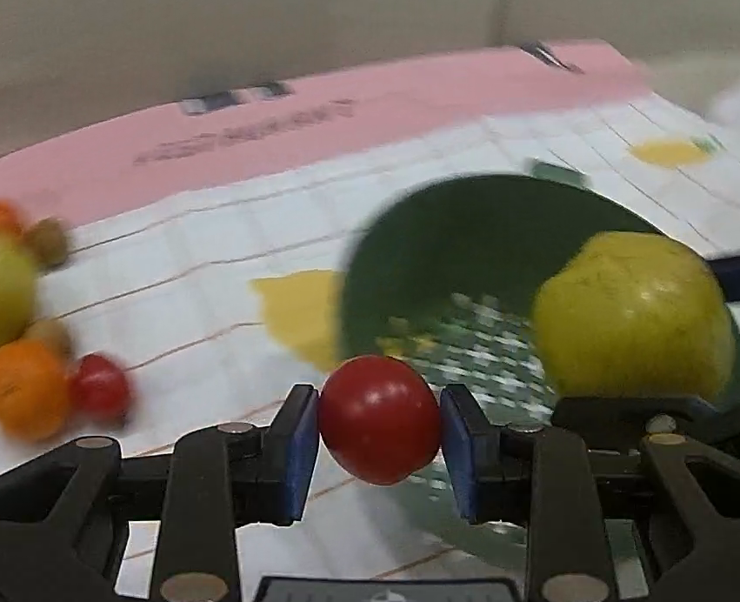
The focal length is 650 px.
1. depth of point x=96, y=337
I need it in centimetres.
Approximately 32.7cm.
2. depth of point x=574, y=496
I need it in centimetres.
Approximately 8.2cm.
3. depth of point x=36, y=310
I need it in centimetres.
Approximately 30.9cm.
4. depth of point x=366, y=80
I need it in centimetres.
Approximately 50.8cm.
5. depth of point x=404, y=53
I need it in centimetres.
Approximately 55.1cm.
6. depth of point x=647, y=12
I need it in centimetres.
Approximately 64.6cm.
